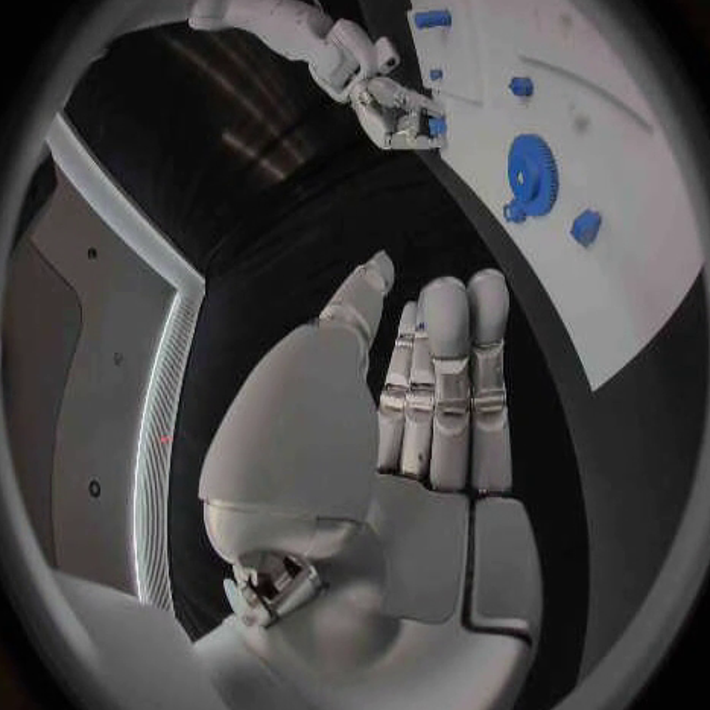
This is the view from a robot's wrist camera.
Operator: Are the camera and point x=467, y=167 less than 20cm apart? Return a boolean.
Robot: False
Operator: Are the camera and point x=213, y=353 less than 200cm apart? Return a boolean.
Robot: True
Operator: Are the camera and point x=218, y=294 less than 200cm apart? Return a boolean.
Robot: True
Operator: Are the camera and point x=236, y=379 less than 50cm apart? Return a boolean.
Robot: False
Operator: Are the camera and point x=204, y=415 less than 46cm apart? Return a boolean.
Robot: False
